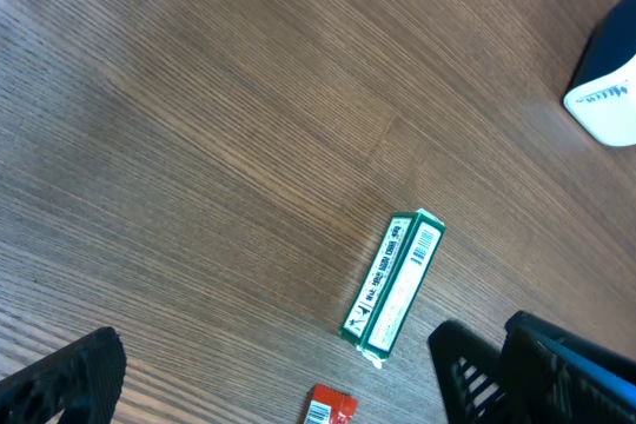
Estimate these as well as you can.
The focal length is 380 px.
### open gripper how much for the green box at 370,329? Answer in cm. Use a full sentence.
The width of the green box at 370,329 is 3.5 centimetres.

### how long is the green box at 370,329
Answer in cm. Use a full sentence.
The maximum extent of the green box at 370,329 is roughly 9.7 centimetres.

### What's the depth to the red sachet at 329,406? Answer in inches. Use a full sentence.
The red sachet at 329,406 appears at a camera distance of 10.1 inches.

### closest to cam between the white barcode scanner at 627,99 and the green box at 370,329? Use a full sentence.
When the white barcode scanner at 627,99 and the green box at 370,329 are compared by distance to the camera, the closer is the green box.

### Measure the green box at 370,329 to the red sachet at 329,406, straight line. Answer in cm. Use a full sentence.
The vector from the green box at 370,329 to the red sachet at 329,406 has a length of 6.8 centimetres.

